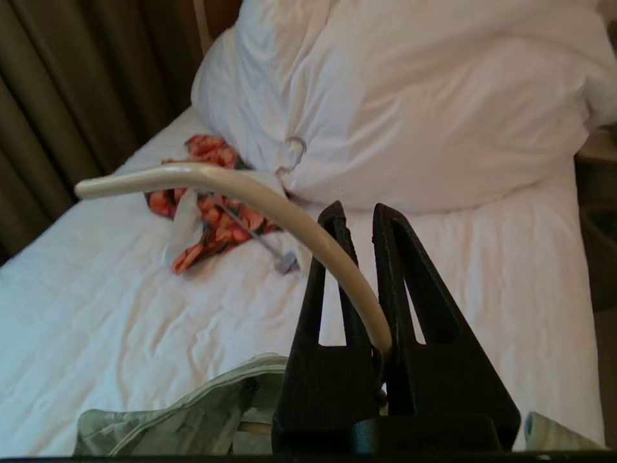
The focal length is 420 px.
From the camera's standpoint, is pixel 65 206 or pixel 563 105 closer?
pixel 563 105

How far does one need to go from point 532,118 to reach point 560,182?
0.23 meters

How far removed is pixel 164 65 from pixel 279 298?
5.349ft

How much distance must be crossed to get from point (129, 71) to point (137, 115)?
193 millimetres

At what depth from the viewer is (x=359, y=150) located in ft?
2.88

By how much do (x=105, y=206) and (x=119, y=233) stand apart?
13.6 cm

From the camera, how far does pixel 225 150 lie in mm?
1095

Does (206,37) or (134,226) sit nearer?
(134,226)

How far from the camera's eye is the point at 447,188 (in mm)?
912

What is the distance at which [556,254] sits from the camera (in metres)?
0.83

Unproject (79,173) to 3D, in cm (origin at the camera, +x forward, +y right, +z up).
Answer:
(167.0, -89.4, 22.5)

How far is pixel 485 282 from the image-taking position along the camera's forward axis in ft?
2.58

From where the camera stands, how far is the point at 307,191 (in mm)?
934

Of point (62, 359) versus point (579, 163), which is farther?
point (579, 163)

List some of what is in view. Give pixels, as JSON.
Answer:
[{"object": "hanger", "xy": [253, 199]}]

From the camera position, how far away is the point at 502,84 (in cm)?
85.8

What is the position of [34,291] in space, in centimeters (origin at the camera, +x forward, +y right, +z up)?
(88.4, -56.6, -12.5)

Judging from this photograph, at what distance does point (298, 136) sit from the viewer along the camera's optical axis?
3.076 feet
